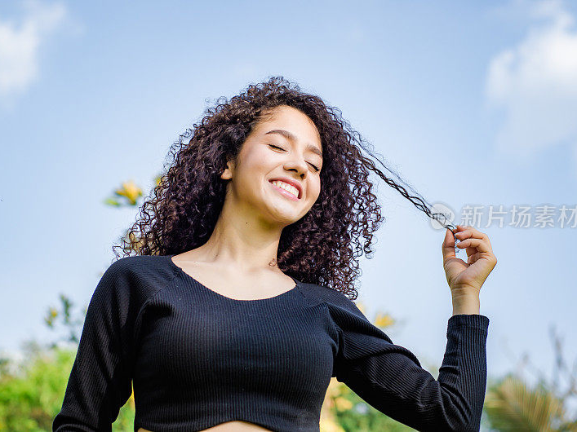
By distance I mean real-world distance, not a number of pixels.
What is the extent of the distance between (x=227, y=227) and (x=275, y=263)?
0.20m

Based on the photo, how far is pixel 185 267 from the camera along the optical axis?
212 cm

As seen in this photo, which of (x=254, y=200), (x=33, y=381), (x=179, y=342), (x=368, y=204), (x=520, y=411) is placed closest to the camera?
(x=179, y=342)

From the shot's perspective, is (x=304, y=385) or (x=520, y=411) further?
(x=520, y=411)

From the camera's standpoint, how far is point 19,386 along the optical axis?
6877mm

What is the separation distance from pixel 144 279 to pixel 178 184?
1.78 feet

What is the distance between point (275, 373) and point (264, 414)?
4.2 inches

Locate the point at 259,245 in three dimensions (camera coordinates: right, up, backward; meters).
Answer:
(-0.09, -0.09, -2.24)

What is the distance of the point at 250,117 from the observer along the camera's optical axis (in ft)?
7.84

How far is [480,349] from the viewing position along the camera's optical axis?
6.64ft

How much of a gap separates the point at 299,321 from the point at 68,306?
1554 millimetres

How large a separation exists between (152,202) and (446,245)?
1.06 m

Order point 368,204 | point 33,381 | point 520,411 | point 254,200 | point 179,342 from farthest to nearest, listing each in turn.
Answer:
point 33,381 > point 520,411 > point 368,204 > point 254,200 > point 179,342

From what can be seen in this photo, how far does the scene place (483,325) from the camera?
80.8 inches

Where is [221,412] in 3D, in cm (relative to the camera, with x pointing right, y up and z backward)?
(-17, -50, -179)

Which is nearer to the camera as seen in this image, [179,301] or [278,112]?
[179,301]

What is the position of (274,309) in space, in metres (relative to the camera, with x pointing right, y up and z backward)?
(-0.04, -0.27, -2.01)

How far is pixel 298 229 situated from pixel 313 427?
766 mm

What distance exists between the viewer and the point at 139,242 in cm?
256

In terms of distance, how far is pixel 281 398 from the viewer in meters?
1.85

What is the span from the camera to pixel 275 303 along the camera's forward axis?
2.04 meters

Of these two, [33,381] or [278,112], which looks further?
[33,381]

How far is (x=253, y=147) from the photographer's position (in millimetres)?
2259
